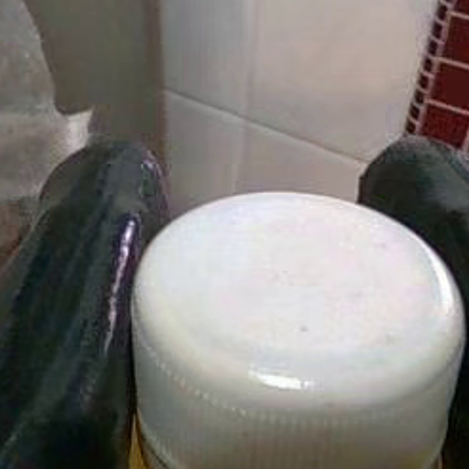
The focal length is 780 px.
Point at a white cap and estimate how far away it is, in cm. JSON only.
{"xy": [296, 344], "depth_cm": 6.1}
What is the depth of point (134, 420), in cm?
6.7
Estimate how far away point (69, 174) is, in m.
0.083
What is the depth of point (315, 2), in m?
0.714
